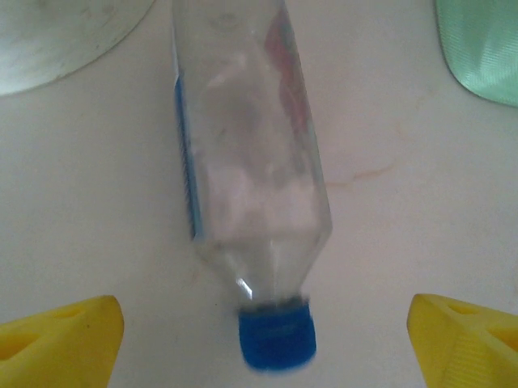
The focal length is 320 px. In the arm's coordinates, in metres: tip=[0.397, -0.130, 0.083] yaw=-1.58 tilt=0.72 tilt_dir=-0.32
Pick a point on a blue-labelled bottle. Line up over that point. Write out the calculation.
Blue-labelled bottle: at (257, 204)
Spot straight below the gripper: (246, 302)
Offset right in the picture ≈ 0.003 m
Offset up in the picture ≈ 0.036 m
Picture right, in the arm's axes = (cos(yaw), sin(yaw)) = (cos(-1.58), sin(-1.58)) = (-0.009, -1.000)
Picture up, in the arm's axes = (-sin(yaw), cos(yaw)) = (1.000, -0.009)
Move = offset right × picture right + offset up × picture up = 0.003 × (-0.009, -1.000) + 0.036 × (1.000, -0.009) = (0.036, -0.003) m
Goal = tip + move = (0.397, -0.130) + (0.036, -0.003) = (0.433, -0.133) m
Length of the move = √(0.036² + (-0.003)²) = 0.036 m
Lined up already (within 0.02 m)? 0.036 ≥ 0.02, so no
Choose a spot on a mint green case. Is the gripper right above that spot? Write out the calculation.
Mint green case: at (477, 28)
Spot straight below the gripper: (246, 302)
Offset right in the picture ≈ 0.141 m
Offset up in the picture ≈ 0.149 m
Picture right, in the arm's axes = (cos(yaw), sin(yaw)) = (cos(-1.58), sin(-1.58)) = (-0.009, -1.000)
Picture up, in the arm's axes = (-sin(yaw), cos(yaw)) = (1.000, -0.009)
Move = offset right × picture right + offset up × picture up = 0.141 × (-0.009, -1.000) + 0.149 × (1.000, -0.009) = (0.148, -0.142) m
Goal = tip + move = (0.397, -0.130) + (0.148, -0.142) = (0.545, -0.272) m
Length of the move = √(0.148² + (-0.142)²) = 0.205 m
Lined up (within 0.02 m)? 0.205 ≥ 0.02, so no
